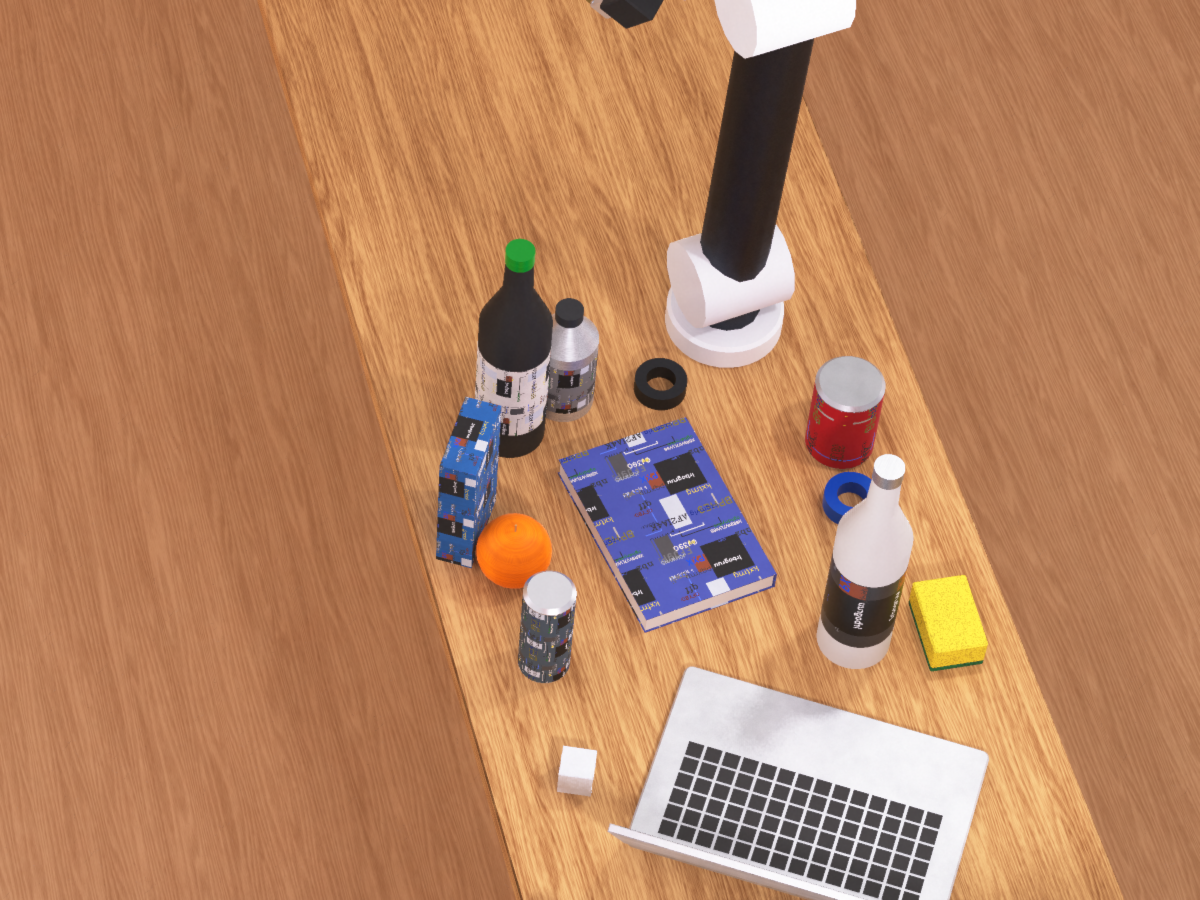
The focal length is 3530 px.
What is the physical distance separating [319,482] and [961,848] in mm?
1367

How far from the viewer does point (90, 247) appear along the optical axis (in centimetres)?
479.7

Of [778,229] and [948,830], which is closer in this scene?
[948,830]

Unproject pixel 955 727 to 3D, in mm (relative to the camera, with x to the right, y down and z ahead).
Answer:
(360, 281, 3578)

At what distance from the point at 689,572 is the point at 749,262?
1.117ft

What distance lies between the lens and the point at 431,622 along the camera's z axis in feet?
14.669

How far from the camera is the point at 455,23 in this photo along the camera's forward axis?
4.108 meters

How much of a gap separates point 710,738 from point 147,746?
1.044 m

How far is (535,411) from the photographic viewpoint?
3.694 m

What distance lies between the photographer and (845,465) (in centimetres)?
375.1

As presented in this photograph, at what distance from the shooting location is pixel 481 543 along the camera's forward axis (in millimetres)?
3613

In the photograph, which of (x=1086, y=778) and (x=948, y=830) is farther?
(x=1086, y=778)

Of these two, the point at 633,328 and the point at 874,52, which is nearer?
the point at 633,328

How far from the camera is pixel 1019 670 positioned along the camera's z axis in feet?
11.888

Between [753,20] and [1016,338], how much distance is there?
1.517 meters

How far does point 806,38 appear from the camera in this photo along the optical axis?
11.180 ft

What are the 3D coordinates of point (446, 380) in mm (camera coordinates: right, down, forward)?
(-165, -75, 3800)
